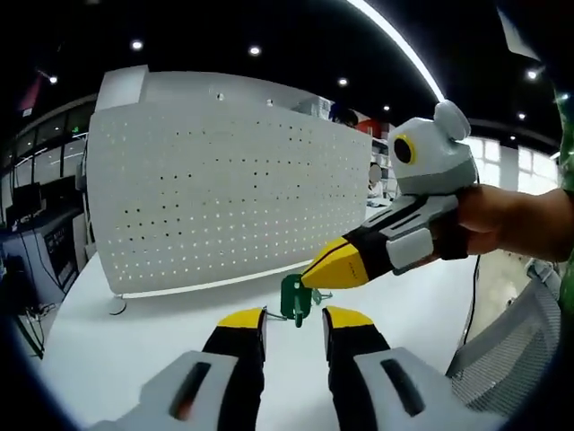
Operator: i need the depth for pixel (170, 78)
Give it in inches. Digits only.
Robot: 68.5
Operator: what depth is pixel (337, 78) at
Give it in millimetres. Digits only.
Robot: 2711
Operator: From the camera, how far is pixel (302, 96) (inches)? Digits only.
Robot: 117.7
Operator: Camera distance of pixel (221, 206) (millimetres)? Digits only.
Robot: 340
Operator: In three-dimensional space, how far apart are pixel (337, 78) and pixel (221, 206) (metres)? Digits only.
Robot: 3.634
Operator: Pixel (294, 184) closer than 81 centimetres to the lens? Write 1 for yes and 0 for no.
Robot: 1
